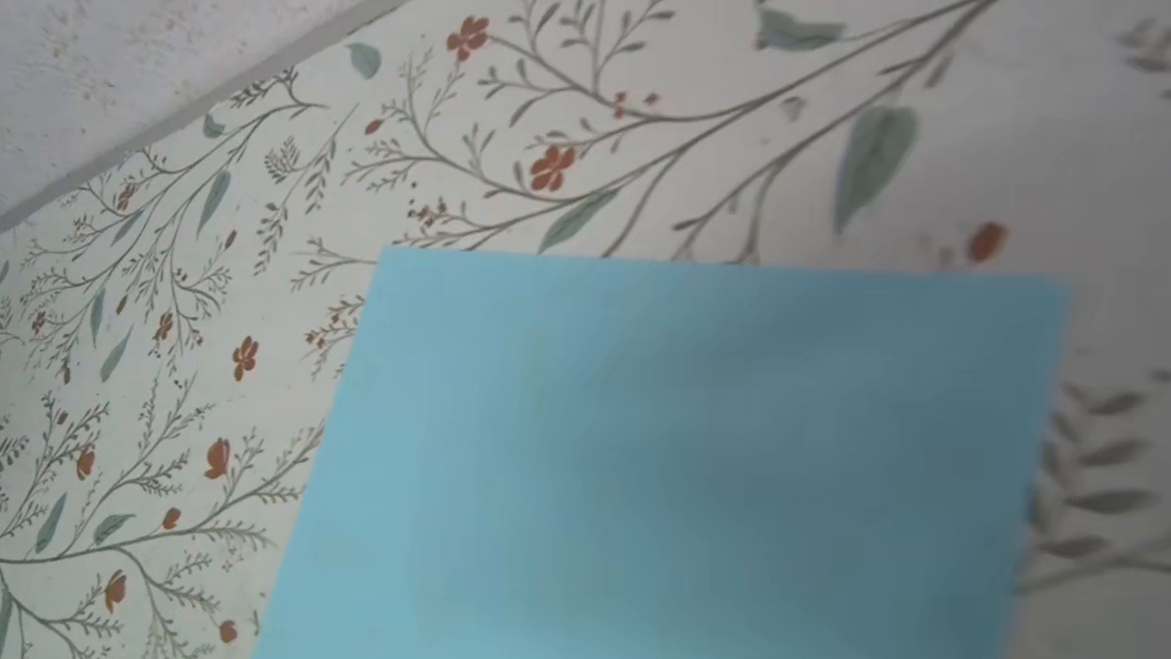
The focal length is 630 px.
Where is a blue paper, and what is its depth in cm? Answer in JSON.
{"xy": [656, 542], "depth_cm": 15.2}
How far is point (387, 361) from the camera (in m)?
0.215
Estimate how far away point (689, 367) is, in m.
0.159
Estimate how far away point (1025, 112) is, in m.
0.134
